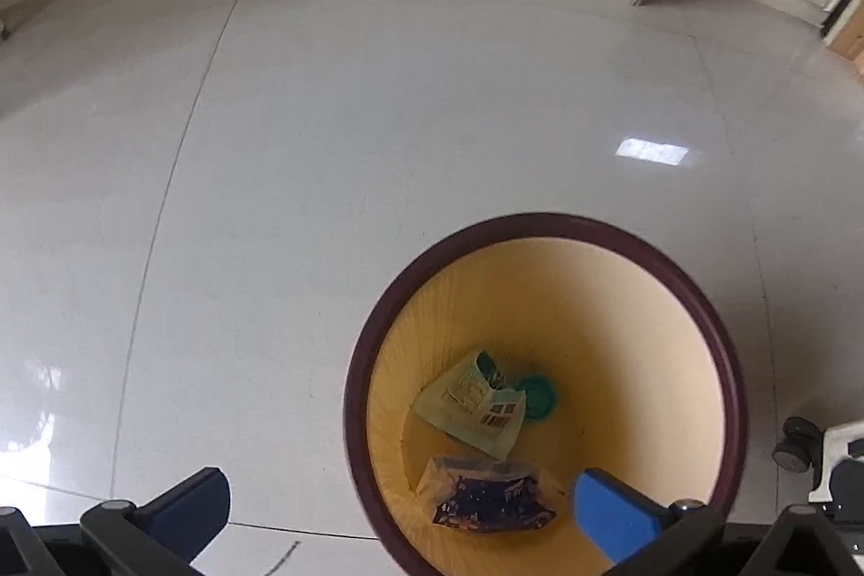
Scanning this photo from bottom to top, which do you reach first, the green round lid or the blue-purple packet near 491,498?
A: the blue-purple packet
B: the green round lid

A

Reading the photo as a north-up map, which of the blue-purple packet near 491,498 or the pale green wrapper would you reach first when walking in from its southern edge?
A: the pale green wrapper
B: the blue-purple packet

B

